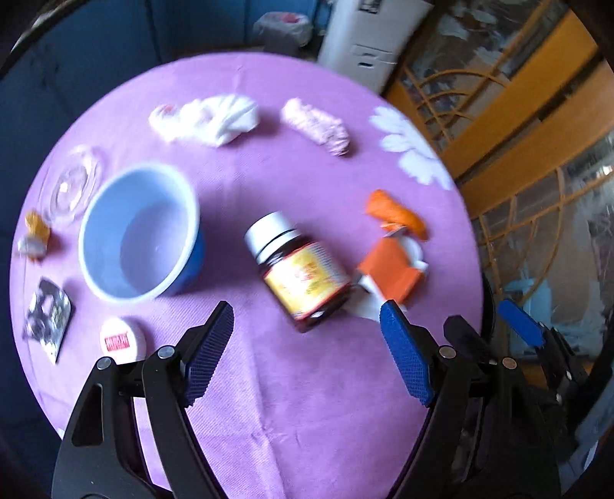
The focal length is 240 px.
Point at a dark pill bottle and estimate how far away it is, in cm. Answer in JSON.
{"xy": [299, 275], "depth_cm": 12.2}
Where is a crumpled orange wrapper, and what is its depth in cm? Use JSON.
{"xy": [395, 211], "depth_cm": 16.9}
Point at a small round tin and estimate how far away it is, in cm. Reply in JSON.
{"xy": [122, 340], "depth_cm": 11.9}
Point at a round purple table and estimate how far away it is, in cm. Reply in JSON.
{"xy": [292, 415], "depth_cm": 13.7}
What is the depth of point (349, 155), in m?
0.201
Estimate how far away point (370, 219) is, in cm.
18.7
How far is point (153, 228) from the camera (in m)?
0.150
